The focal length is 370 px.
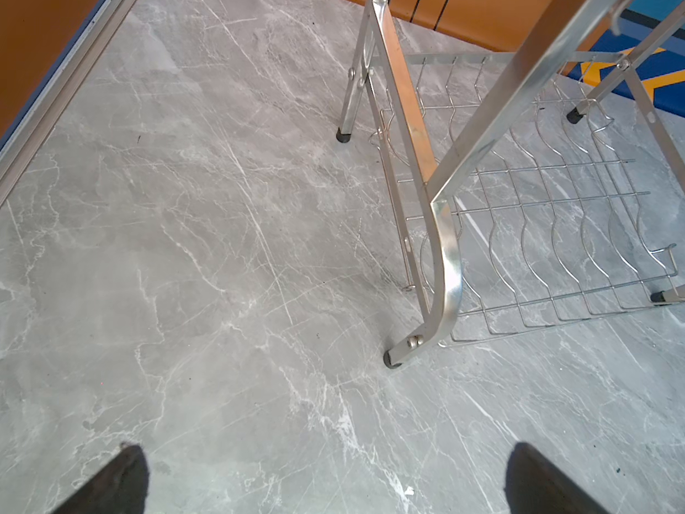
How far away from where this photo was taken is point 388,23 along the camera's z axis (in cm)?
26.8

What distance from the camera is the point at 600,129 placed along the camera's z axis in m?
0.492

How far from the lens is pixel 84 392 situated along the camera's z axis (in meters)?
0.281

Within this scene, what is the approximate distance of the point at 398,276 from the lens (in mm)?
365

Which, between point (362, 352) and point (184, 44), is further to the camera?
point (184, 44)

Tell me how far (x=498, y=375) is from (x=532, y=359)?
40mm

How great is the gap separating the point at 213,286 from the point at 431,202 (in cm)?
20.7

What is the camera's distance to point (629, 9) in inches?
18.26

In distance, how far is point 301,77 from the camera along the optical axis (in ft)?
1.411

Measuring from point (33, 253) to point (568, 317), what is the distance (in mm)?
503

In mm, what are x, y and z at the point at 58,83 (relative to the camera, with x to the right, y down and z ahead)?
(-296, -169, 374)

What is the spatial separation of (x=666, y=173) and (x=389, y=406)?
1.523 feet

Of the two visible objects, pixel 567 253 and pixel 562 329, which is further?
pixel 567 253

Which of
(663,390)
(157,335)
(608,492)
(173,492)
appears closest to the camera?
(173,492)

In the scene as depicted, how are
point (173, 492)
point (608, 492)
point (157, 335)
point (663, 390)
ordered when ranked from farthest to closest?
1. point (663, 390)
2. point (608, 492)
3. point (157, 335)
4. point (173, 492)

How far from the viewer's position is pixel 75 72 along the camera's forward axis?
14.91 inches

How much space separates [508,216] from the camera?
1.365 ft

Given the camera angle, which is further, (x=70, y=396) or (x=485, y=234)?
(x=485, y=234)

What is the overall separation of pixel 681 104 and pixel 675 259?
0.254 meters

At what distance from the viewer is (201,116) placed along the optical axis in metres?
0.386

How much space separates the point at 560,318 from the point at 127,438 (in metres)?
0.402

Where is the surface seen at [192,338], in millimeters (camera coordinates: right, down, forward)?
(-127, 64, 309)

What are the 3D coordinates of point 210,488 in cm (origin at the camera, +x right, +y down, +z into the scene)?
(-9.9, 16.1, 27.5)
